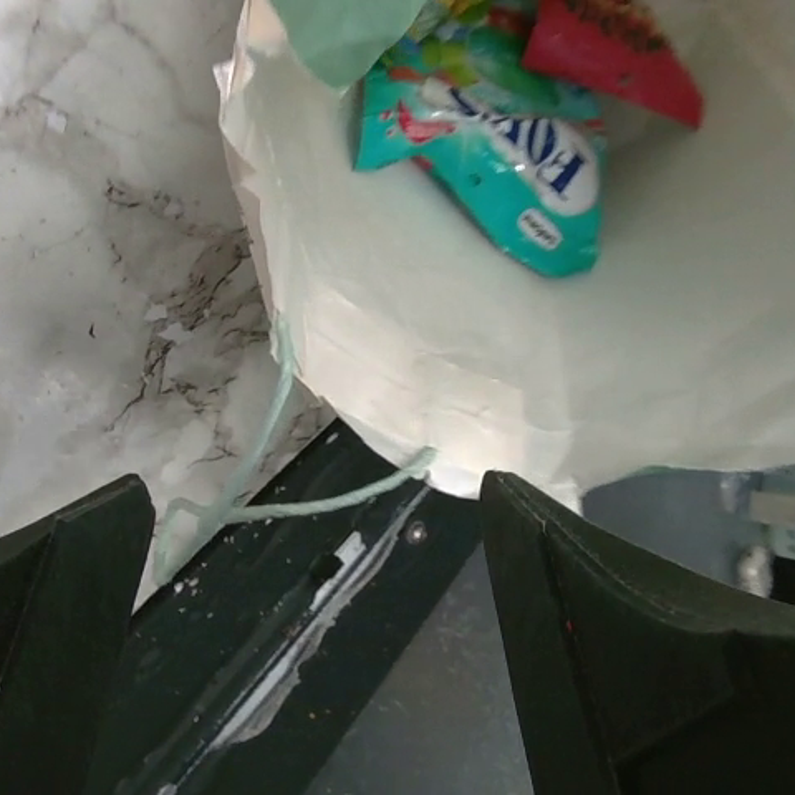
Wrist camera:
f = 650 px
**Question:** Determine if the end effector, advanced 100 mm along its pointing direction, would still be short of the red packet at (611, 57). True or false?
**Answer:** True

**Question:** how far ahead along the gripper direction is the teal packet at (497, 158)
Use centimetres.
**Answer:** About 16.6 cm

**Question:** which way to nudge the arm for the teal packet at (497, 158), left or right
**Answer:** Right

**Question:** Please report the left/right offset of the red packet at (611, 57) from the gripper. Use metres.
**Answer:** 0.125 m right

